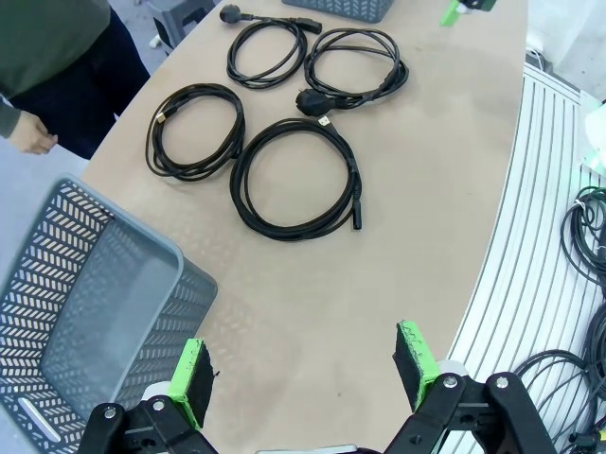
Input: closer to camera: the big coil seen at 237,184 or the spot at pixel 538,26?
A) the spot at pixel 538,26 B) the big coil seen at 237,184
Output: B
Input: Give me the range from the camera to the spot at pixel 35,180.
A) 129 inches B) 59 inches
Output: B
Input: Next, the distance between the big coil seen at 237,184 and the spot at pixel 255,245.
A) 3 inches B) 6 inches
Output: A
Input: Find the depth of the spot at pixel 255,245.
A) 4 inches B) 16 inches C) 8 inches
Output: B
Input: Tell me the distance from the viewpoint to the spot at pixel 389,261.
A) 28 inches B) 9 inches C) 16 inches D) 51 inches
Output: C
